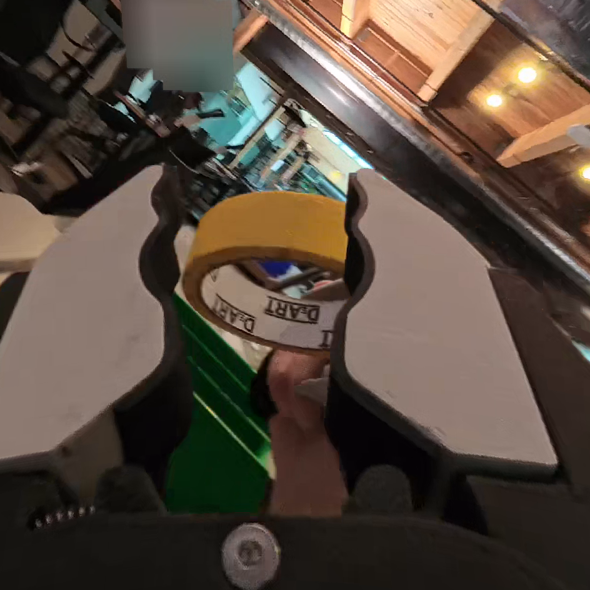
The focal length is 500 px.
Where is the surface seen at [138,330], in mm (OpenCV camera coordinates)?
(-25, 4, 80)

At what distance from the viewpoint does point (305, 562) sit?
55 mm

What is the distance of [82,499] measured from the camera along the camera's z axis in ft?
0.23

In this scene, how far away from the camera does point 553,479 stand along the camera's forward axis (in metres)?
0.07

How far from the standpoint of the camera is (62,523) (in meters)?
0.06

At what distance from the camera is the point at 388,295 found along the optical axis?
3.49 inches

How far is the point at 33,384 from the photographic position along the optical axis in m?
0.07

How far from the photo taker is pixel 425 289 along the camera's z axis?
91mm

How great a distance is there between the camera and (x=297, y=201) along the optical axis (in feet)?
0.60

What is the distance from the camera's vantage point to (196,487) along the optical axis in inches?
20.93
